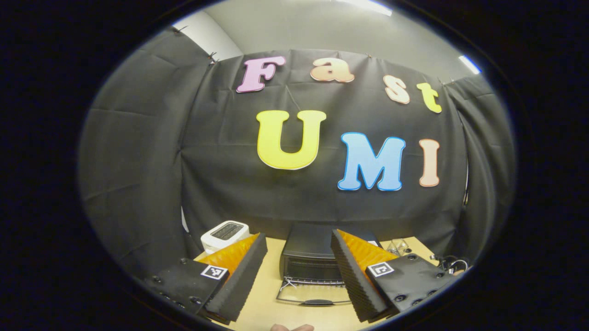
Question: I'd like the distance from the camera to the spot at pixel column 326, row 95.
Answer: 66.7 cm

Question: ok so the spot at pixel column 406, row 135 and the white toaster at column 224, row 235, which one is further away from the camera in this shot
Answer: the spot at pixel column 406, row 135

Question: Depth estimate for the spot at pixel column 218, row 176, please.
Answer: 73.9 cm

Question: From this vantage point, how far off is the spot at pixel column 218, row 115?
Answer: 73.3 cm

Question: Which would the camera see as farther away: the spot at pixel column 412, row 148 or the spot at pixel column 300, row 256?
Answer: the spot at pixel column 412, row 148

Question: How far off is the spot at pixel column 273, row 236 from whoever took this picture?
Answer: 74.0 cm

